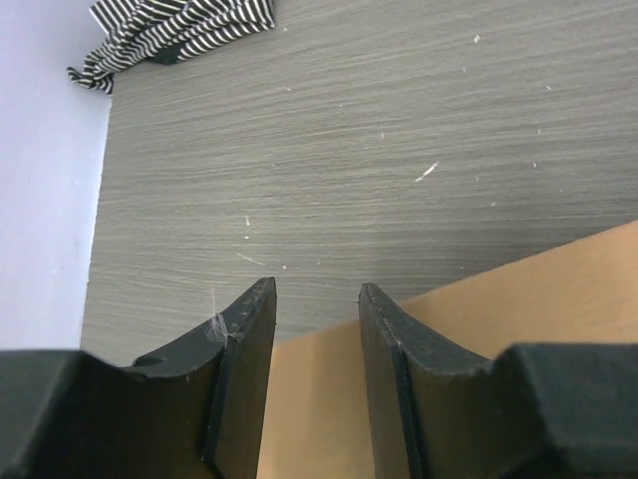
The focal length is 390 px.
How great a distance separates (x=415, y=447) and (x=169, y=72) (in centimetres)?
52.9

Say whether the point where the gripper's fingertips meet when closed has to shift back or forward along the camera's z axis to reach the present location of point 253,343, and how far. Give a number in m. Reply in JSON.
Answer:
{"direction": "back", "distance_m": 0.047}

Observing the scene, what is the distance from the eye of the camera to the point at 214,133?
1.455 ft

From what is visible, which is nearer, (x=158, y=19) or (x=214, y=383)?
(x=214, y=383)

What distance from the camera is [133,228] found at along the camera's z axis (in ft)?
1.570

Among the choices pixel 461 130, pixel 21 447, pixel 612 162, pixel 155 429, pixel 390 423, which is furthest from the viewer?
pixel 461 130

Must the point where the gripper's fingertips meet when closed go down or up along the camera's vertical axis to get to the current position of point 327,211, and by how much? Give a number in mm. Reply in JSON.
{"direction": "up", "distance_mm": 46}

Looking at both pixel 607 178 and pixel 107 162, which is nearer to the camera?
pixel 607 178

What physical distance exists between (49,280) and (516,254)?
1.808 feet

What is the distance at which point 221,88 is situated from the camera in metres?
0.448

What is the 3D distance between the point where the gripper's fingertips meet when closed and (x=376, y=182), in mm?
224

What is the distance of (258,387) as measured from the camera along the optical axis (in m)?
0.111

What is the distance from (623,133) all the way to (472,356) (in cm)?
29.6

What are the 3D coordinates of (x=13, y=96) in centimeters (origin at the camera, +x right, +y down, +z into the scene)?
(-37.5, -17.8, 47.3)

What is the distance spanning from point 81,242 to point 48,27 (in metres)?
0.288

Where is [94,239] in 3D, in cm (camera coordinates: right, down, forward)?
(-29.5, -0.2, 50.7)

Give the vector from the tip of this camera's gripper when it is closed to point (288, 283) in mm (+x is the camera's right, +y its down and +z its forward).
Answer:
(-28, 24, 229)

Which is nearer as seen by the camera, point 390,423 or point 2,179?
point 390,423

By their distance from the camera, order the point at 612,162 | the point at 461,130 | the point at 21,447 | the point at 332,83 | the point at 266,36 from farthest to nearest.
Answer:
the point at 266,36 > the point at 332,83 > the point at 461,130 > the point at 612,162 > the point at 21,447

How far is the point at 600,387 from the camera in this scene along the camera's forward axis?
1.28 inches

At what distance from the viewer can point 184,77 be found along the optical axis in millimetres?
475

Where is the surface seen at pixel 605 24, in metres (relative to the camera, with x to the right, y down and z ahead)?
(0.218, -0.165, 0.295)

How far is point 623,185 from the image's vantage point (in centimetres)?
27.7

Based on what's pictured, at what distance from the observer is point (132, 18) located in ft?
1.481

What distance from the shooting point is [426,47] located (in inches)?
13.84

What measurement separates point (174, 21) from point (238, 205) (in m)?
0.233

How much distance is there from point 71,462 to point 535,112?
1.166 feet
